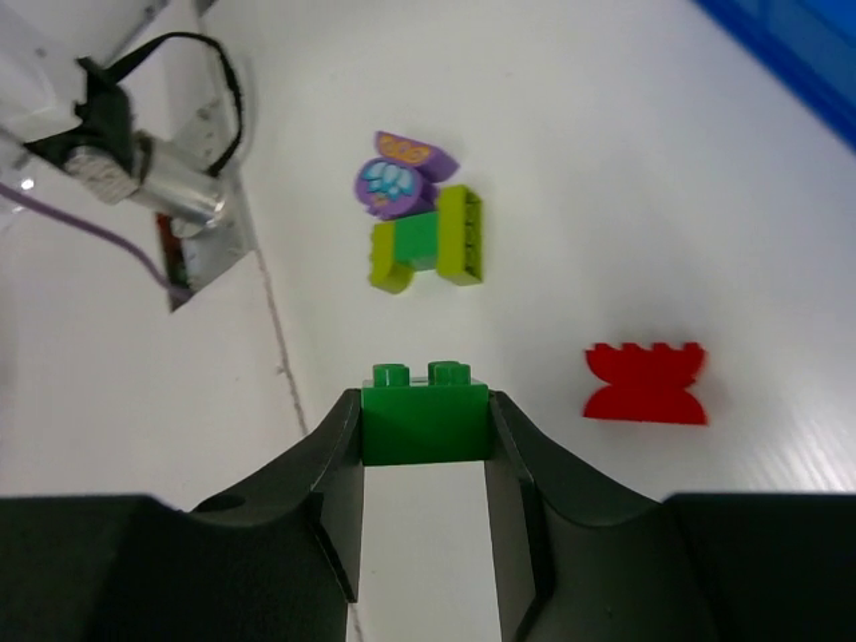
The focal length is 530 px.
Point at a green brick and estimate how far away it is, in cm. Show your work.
Location: (423, 420)
Opposite edges: (363, 416), (487, 409)
Size in the image = √((487 − 363)² + (416 − 409)²) = 124 px
Real size ≈ 3.0 cm
Distance from the camera = focal length × real size / size in the image = 530 × 3.0 / 124 = 12.8 cm
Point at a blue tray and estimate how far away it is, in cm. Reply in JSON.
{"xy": [804, 39], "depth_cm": 25.8}
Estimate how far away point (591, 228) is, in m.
0.341
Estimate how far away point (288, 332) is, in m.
0.460
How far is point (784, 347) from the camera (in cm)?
27.7
